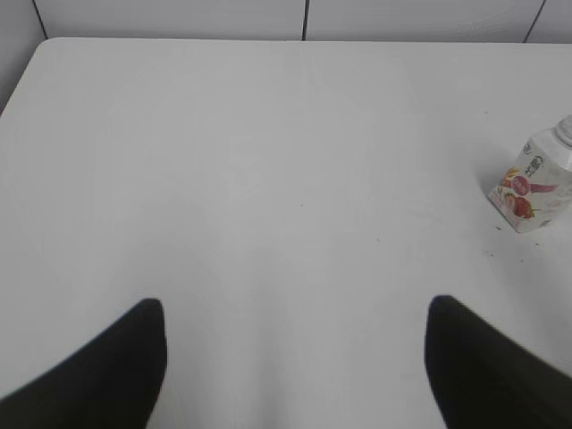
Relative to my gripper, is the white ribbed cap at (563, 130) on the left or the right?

right

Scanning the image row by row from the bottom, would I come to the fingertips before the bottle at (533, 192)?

yes

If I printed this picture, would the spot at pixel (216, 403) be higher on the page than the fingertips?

no

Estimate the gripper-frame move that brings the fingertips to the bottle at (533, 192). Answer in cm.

22.2 right; 6.4 down; 28.5 forward

